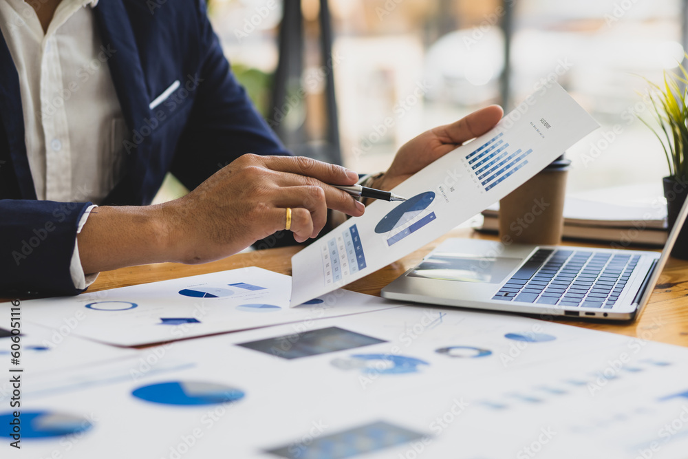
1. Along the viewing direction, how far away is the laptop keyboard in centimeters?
72 cm
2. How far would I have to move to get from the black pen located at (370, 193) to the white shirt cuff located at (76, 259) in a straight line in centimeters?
23 cm
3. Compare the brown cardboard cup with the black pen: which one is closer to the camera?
The black pen
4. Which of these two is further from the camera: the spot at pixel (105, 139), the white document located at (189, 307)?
The spot at pixel (105, 139)
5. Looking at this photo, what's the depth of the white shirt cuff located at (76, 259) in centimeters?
69 cm
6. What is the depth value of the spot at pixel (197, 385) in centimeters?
55 cm
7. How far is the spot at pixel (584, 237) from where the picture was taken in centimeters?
92 cm
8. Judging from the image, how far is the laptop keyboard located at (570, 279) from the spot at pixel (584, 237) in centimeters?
21 cm
